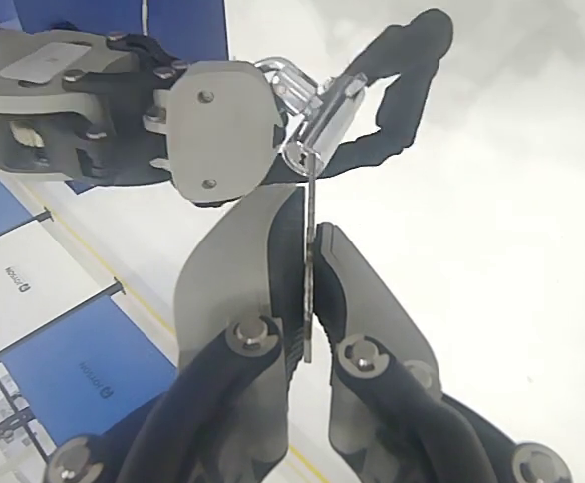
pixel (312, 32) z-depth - 49 centimetres
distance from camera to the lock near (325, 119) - 19 centimetres
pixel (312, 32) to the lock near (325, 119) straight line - 34 centimetres
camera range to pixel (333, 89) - 19 centimetres
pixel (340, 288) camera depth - 11 centimetres
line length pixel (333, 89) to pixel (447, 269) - 37 centimetres
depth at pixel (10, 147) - 18 centimetres
